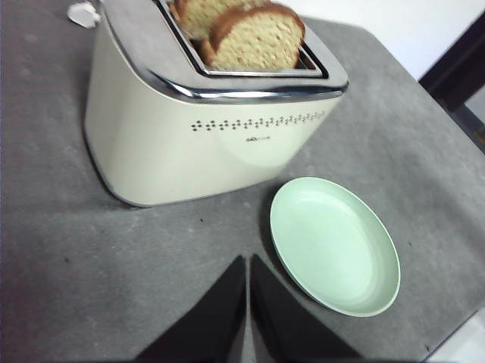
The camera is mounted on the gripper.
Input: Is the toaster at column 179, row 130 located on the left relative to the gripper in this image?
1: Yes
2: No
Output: 1
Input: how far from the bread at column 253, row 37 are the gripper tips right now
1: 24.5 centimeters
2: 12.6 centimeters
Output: 1
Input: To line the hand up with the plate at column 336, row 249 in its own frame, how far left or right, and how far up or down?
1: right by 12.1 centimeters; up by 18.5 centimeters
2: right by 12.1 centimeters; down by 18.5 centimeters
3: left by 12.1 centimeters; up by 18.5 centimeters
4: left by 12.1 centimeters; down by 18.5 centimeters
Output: 2
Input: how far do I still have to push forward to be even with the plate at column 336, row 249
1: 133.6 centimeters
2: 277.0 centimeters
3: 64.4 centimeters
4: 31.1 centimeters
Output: 4
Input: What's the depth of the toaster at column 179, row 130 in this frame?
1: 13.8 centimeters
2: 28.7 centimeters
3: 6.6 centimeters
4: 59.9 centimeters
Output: 2
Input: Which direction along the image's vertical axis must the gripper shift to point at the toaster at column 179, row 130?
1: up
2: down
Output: 1
